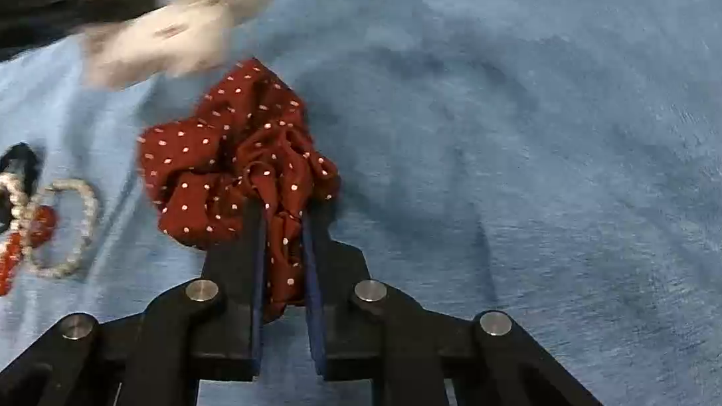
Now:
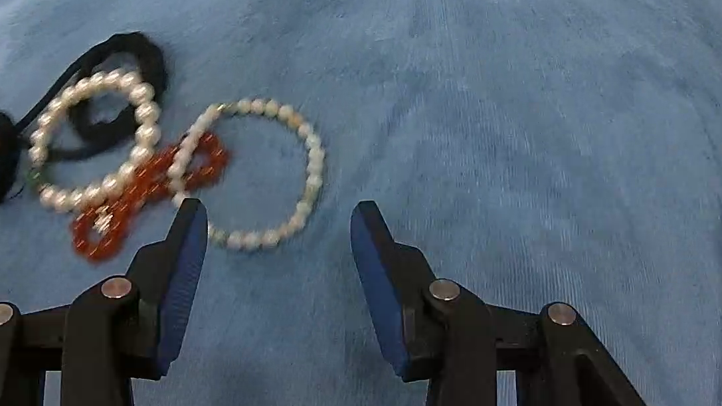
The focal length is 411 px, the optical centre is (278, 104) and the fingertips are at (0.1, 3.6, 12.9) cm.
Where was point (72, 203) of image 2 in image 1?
out of view
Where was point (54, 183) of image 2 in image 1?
out of view
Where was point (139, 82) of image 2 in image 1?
[13, 179]
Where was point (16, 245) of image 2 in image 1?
out of view
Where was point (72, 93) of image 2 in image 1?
out of view
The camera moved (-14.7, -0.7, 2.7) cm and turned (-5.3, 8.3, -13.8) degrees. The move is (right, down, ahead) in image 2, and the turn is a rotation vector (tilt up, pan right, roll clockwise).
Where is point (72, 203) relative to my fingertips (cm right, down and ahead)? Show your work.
Match in image 1: out of view, so can't triangulate
Depth ≈ 15.4 cm
Right of the camera ≈ -8.7 cm
Down from the camera ≈ 4.2 cm
Offset = (right, down, depth) - fingertips = (-8.7, 4.2, 15.4) - (0.1, 3.6, 12.9) = (-8.8, 0.6, 2.5) cm
Between the fingers? no
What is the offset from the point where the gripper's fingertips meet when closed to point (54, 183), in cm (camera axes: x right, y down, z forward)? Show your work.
Match in image 1: out of view, so can't triangulate
Depth ≈ 16.6 cm
Right of the camera ≈ -10.3 cm
Down from the camera ≈ 3.7 cm
Offset = (right, down, depth) - fingertips = (-10.3, 3.7, 16.6) - (0.1, 3.6, 12.9) = (-10.4, 0.1, 3.7) cm
Between the fingers? no
